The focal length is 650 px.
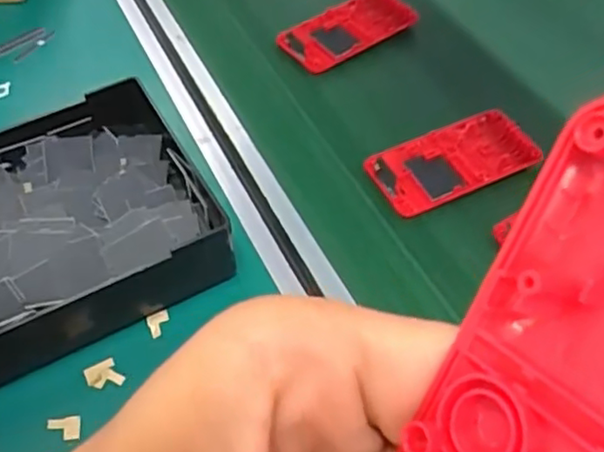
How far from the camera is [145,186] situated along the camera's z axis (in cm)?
41.6

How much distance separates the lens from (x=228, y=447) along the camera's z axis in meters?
0.108

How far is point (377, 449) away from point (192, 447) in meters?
0.034

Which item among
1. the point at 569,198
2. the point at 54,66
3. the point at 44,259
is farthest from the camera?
the point at 54,66

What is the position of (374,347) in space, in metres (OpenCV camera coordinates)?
(0.012, 0.021, 0.113)

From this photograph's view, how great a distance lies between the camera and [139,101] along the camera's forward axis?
478 mm

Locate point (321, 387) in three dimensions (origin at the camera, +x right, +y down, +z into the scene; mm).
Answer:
(3, 28, 112)

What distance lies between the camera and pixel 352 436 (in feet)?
0.378

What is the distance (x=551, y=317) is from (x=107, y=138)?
15.62 inches

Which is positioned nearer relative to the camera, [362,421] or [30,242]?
[362,421]

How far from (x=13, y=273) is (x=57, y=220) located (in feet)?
0.133

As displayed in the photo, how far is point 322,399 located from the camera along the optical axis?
0.112m

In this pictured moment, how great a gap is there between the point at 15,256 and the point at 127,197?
0.244 feet

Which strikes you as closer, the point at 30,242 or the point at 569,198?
the point at 569,198

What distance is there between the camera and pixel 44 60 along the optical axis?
1.877ft

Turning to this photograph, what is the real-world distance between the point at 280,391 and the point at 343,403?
1.1 cm

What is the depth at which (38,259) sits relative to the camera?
380 mm

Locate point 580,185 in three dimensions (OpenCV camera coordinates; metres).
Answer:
(0.044, -0.006, 0.103)

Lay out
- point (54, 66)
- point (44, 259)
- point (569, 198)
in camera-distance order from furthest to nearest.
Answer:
point (54, 66), point (44, 259), point (569, 198)

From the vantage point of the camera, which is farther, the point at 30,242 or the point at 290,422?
the point at 30,242

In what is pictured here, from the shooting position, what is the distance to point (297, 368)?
111mm

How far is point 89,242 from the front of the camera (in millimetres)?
390

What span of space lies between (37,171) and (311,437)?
13.99 inches
